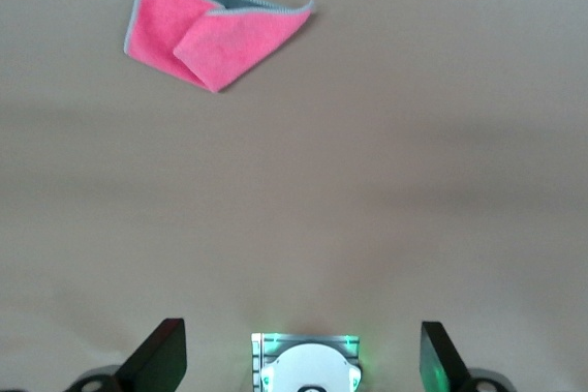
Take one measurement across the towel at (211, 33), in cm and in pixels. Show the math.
Physical size ~ 18.8 cm
Opposite edges: (132, 13), (274, 49)
Apparent size = sqrt((274 - 132)**2 + (49 - 13)**2) = 146 px
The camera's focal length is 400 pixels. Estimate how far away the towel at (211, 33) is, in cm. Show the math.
Depth = focal length * physical size / apparent size = 400 * 18.8 / 146 = 51.5 cm
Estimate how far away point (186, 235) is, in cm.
63.5
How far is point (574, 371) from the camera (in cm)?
78.2
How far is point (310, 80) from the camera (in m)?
0.551
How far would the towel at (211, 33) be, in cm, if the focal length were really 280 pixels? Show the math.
Depth = focal length * physical size / apparent size = 280 * 18.8 / 146 = 36.1 cm
